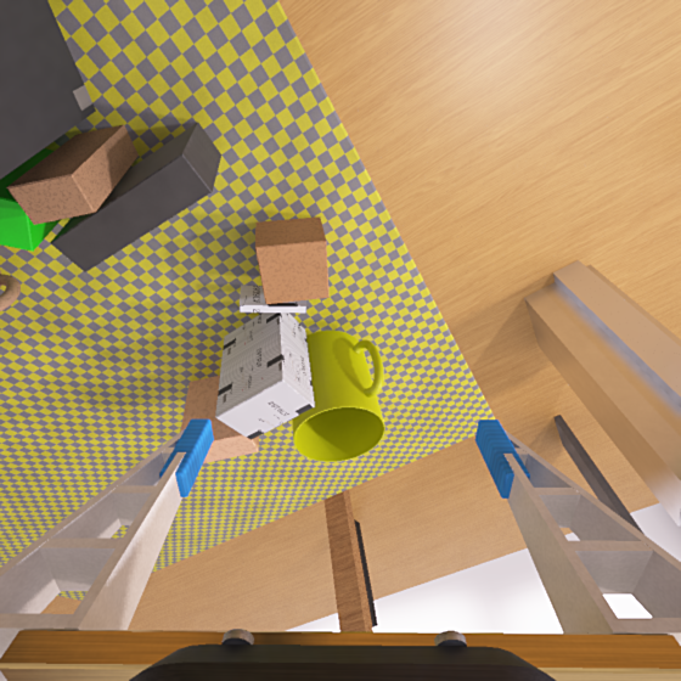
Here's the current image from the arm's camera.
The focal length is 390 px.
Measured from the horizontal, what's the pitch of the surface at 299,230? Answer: 90 deg
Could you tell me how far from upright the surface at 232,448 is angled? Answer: 90 deg
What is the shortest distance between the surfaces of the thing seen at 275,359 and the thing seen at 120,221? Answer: 0.150 m
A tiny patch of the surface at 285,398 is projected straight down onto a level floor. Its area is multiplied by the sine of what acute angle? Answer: 90 deg
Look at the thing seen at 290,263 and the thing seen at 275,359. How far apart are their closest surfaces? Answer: 0.034 m
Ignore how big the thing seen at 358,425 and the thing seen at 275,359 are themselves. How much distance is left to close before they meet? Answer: 0.009 m
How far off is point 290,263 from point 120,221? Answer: 0.131 m
